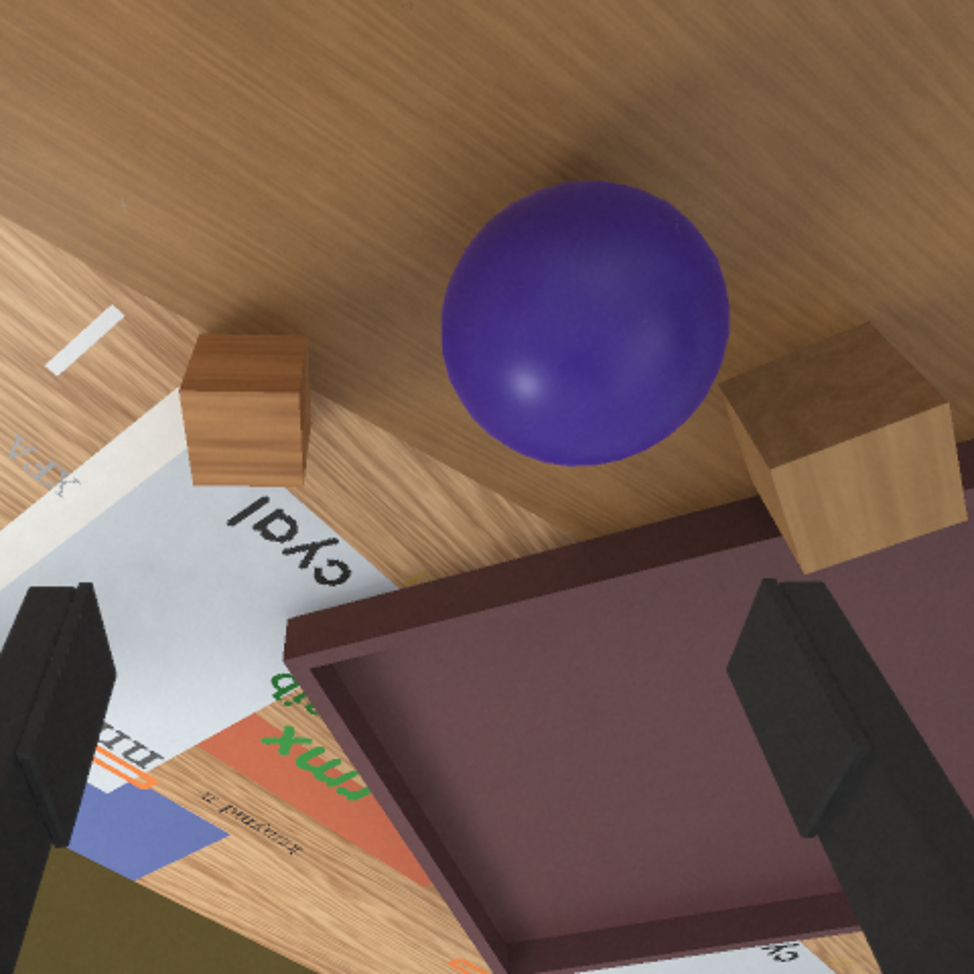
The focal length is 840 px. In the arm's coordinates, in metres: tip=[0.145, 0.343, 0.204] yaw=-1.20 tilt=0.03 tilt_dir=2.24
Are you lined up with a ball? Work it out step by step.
Ball: pixel (585, 323)
Going straight down, the gripper lands at: (405, 243)
Offset right in the picture ≈ 0.036 m
Offset up in the picture ≈ 0.009 m (as if seen from straight overhead; perspective puts the point's pixel below the landing spot)
Picture right, in the arm's axes = (cos(yaw), sin(yaw)) = (cos(-1.20), sin(-1.20)) = (0.362, -0.932)
Picture up, in the arm's axes = (-sin(yaw), cos(yaw)) = (0.932, 0.362)
Move = offset right * picture right + offset up * picture up = 0.036 * (0.362, -0.932) + 0.009 * (0.932, 0.362) = (0.021, -0.030) m
New position = tip + move = (0.145, 0.343) + (0.021, -0.030) = (0.166, 0.313) m
Distance to move = sqrt(0.021^2 + (-0.030)^2) = 0.037 m
Lined up (within 0.02 m)? 0.037 >= 0.02, so no
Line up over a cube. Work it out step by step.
Cube: pixel (847, 447)
Going straight down, the gripper lands at: (405, 243)
Offset right in the picture ≈ 0.112 m
Offset up in the picture ≈ -0.035 m
Picture right, in the arm's axes = (cos(yaw), sin(yaw)) = (cos(-1.20), sin(-1.20)) = (0.362, -0.932)
Picture up, in the arm's axes = (-sin(yaw), cos(yaw)) = (0.932, 0.362)
Move = offset right * picture right + offset up * picture up = 0.112 * (0.362, -0.932) + (-0.035) * (0.932, 0.362) = (0.008, -0.117) m
New position = tip + move = (0.145, 0.343) + (0.008, -0.117) = (0.153, 0.226) m
Distance to move = sqrt(0.008^2 + (-0.117)^2) = 0.117 m
Lined up already (within 0.02 m)? 0.117 >= 0.02, so no
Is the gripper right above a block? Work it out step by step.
Block: pixel (248, 410)
Going straight down, the gripper lands at: (405, 243)
Offset right in the picture ≈ -0.041 m
Offset up in the picture ≈ -0.033 m
Picture right, in the arm's axes = (cos(yaw), sin(yaw)) = (cos(-1.20), sin(-1.20)) = (0.362, -0.932)
Picture up, in the arm's axes = (-sin(yaw), cos(yaw)) = (0.932, 0.362)
Move = offset right * picture right + offset up * picture up = -0.041 * (0.362, -0.932) + (-0.033) * (0.932, 0.362) = (-0.046, 0.026) m
New position = tip + move = (0.145, 0.343) + (-0.046, 0.026) = (0.099, 0.369) m
Distance to move = sqrt((-0.046)^2 + 0.026^2) = 0.053 m
Lined up (within 0.02 m)? 0.053 >= 0.02, so no
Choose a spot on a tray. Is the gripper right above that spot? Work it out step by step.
Tray: pixel (650, 755)
Going straight down, the gripper lands at: (405, 243)
Offset right in the picture ≈ 0.112 m
Offset up in the picture ≈ -0.226 m
Picture right, in the arm's axes = (cos(yaw), sin(yaw)) = (cos(-1.20), sin(-1.20)) = (0.362, -0.932)
Picture up, in the arm's axes = (-sin(yaw), cos(yaw)) = (0.932, 0.362)
Move = offset right * picture right + offset up * picture up = 0.112 * (0.362, -0.932) + (-0.226) * (0.932, 0.362) = (-0.170, -0.186) m
New position = tip + move = (0.145, 0.343) + (-0.170, -0.186) = (-0.025, 0.157) m
Distance to move = sqrt((-0.170)^2 + (-0.186)^2) = 0.252 m
Lined up (within 0.02 m)? 0.252 >= 0.02, so no
